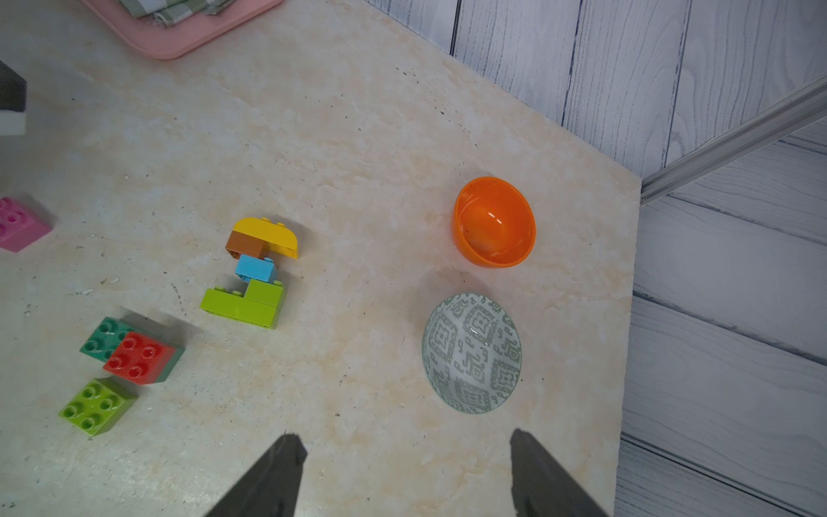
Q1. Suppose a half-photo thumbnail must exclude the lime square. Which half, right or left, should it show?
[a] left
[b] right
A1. b

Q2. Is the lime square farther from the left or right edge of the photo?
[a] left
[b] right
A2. b

